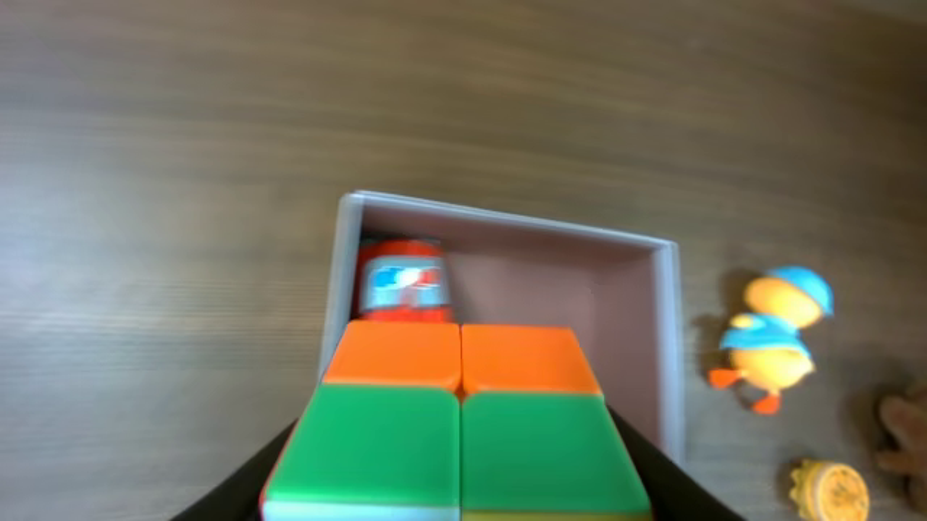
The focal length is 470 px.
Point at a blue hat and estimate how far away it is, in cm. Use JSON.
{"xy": [797, 275], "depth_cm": 36.6}
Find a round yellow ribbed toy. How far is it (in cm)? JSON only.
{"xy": [829, 492], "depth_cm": 35.5}
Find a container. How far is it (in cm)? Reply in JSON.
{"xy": [542, 272], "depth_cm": 35.2}
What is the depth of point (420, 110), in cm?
35.5
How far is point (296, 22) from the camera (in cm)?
34.3
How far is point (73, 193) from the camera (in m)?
0.282
